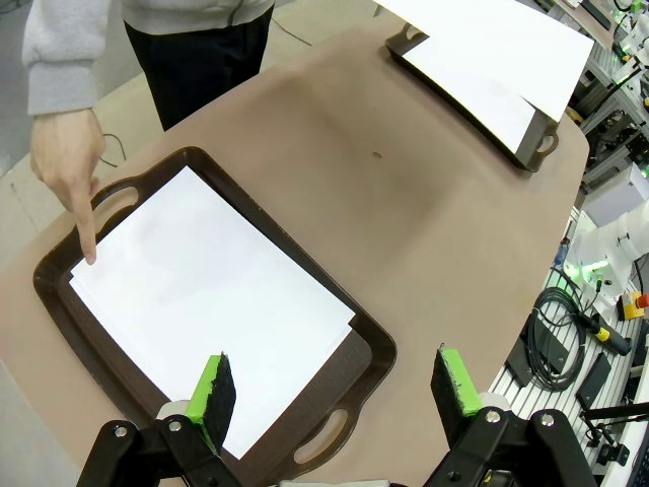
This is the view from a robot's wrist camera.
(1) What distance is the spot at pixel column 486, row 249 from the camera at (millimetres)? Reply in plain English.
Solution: Measured from the camera, the spot at pixel column 486, row 249 is 546 millimeters away.
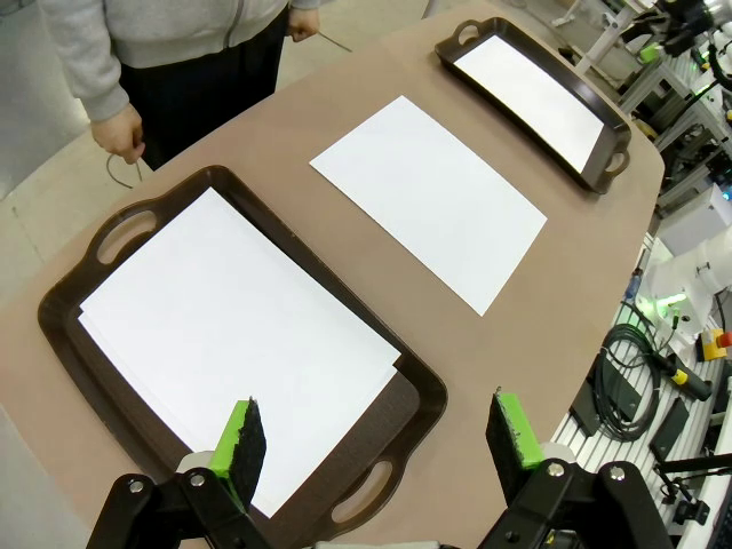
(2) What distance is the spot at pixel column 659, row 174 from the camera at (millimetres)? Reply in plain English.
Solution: Measured from the camera, the spot at pixel column 659, row 174 is 739 millimeters away.
